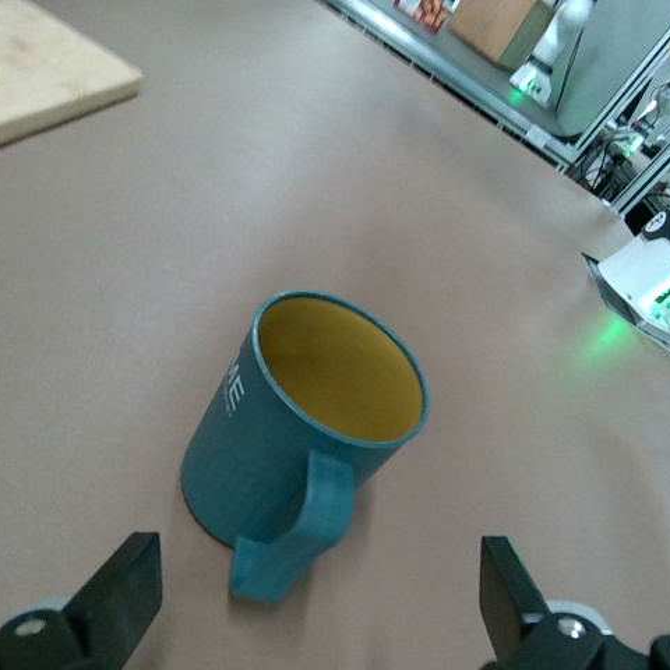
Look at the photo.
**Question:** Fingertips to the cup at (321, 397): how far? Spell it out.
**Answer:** One hundred four millimetres

